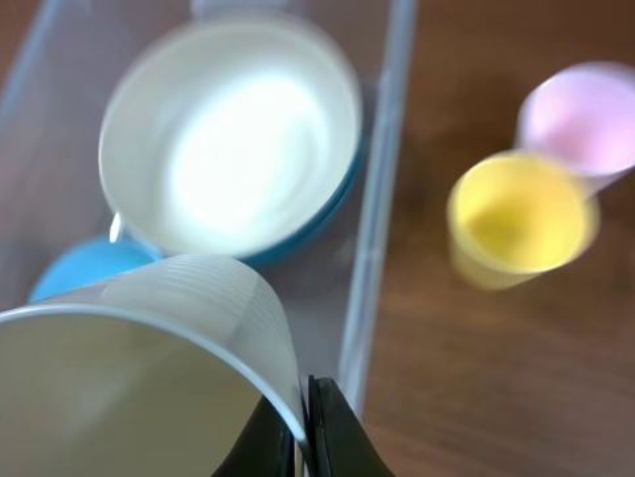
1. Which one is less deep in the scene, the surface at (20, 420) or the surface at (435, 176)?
surface at (20, 420)
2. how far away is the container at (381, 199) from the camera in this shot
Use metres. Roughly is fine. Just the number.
0.37
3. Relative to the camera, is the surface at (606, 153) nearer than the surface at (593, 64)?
Yes
